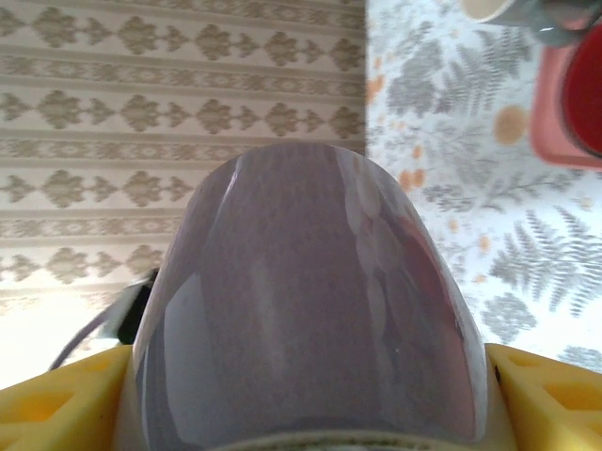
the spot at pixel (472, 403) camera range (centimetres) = 6.9
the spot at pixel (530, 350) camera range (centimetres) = 36.1
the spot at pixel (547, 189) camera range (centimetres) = 33.8
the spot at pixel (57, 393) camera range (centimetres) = 7.0
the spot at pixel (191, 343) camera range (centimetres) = 7.0
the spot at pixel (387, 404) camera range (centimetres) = 6.2
